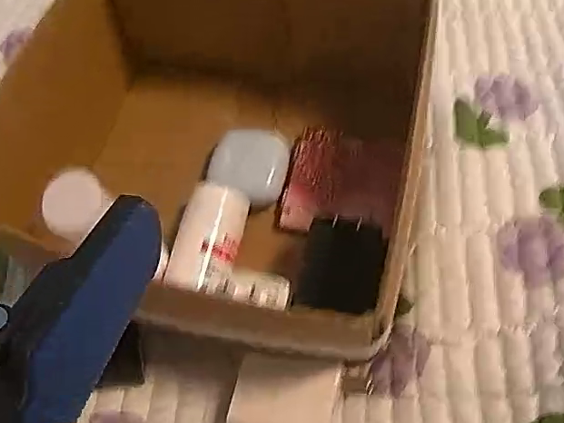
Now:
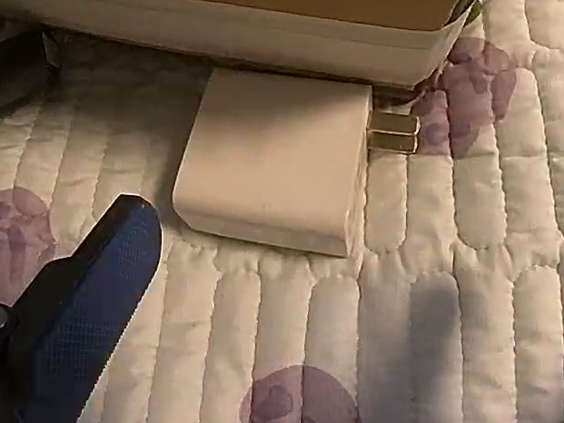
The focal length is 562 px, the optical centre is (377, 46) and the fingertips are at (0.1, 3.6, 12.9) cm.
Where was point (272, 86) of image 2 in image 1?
[282, 362]
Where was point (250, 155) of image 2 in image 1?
[270, 399]
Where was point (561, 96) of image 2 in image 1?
[457, 362]
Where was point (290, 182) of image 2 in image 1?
[294, 416]
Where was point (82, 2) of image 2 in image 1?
[166, 319]
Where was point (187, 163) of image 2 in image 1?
[234, 405]
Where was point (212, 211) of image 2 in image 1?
out of view
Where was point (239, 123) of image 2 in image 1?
[263, 382]
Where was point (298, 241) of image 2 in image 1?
out of view
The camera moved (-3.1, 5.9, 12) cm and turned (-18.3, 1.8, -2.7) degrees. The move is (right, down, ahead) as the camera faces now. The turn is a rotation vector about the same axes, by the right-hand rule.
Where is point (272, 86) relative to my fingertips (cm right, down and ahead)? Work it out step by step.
In image 1: (282, 362)
Lens distortion: too large to triangulate
Depth by eye ≈ 16.4 cm
Right of the camera = (x - centre x) · depth / focal length = (272 - 377) · 16.4 / 562 = -3.1 cm
Down from the camera = (y - centre y) · depth / focal length = (86 - 46) · 16.4 / 562 = 1.2 cm
From the fingertips = (right, down, depth) - fingertips = (-3.1, 1.2, 16.4) - (0.1, 3.6, 12.9) = (-3.2, -2.4, 3.5) cm
Is that point where the fingertips would close? no
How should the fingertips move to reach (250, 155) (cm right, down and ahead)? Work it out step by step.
In image 1: (270, 399)
Lens distortion: too large to triangulate
Depth by eye ≈ 15.3 cm
Right of the camera ≈ -3.6 cm
Down from the camera ≈ 3.1 cm
From the fingertips = (right, down, depth) - fingertips = (-3.6, 3.1, 15.3) - (0.1, 3.6, 12.9) = (-3.7, -0.5, 2.4) cm
Is that point where the fingertips would close? no
